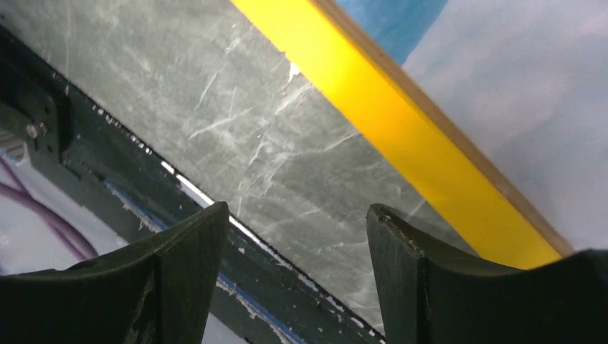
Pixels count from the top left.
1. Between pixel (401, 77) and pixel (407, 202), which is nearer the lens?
pixel (401, 77)
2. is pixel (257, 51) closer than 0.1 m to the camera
No
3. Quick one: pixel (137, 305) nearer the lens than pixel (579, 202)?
Yes
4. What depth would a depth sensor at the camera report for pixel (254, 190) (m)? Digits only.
0.184
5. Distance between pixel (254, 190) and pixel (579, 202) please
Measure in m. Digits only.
0.150
